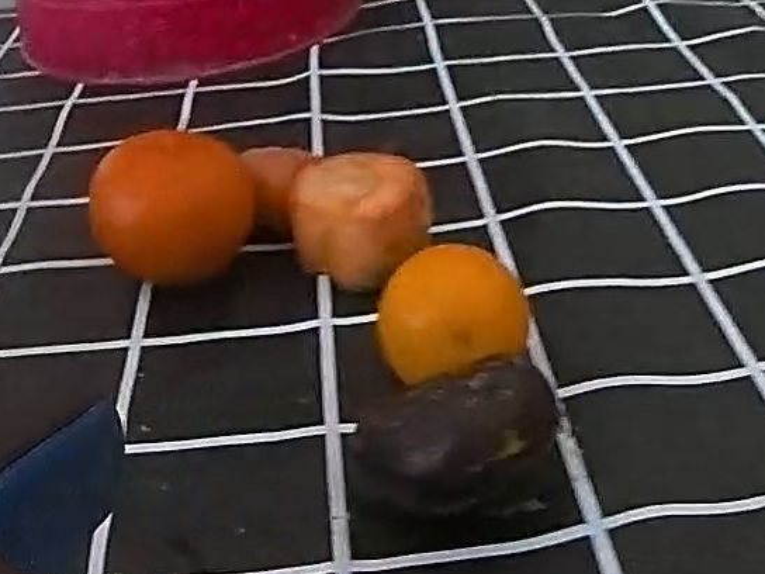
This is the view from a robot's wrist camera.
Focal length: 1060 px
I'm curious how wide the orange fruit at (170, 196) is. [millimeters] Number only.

40

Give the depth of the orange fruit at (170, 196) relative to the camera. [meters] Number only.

0.238

